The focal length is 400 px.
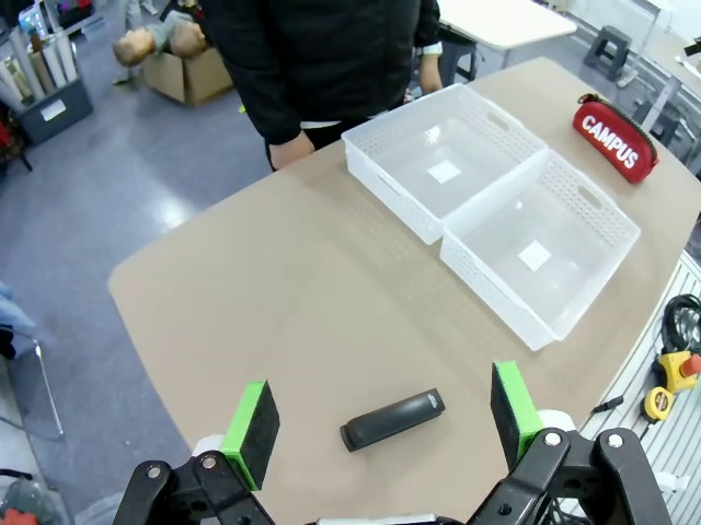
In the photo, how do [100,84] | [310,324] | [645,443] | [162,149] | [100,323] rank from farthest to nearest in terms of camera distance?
[100,84], [162,149], [100,323], [645,443], [310,324]

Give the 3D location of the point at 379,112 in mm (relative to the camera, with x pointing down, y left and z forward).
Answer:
(-334, -58, 801)

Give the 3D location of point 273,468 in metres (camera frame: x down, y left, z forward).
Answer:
(0.232, 0.091, 0.415)

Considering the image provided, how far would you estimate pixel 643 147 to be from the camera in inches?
24.88

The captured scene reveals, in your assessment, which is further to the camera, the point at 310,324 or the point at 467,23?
the point at 467,23

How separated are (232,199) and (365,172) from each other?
213 mm

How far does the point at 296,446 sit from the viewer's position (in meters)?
0.430

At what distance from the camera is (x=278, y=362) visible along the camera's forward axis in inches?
18.94

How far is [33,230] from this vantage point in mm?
1684

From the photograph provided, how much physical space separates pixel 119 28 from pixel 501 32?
315.7 centimetres

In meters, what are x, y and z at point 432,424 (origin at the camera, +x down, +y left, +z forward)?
(0.189, -0.097, 0.449)

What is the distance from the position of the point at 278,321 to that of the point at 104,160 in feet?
6.857

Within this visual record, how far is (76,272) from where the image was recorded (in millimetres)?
1571

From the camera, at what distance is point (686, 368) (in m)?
0.541

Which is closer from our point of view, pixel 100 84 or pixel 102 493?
pixel 102 493

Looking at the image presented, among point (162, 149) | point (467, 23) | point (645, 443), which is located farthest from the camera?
point (162, 149)

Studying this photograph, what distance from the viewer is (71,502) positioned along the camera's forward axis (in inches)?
41.08

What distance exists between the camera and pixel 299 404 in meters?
0.457

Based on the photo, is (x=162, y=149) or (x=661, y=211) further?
(x=162, y=149)

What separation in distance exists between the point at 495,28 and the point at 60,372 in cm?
206.6

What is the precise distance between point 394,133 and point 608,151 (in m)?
0.482

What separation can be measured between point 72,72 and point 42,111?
329 mm

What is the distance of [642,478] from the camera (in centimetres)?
6.9
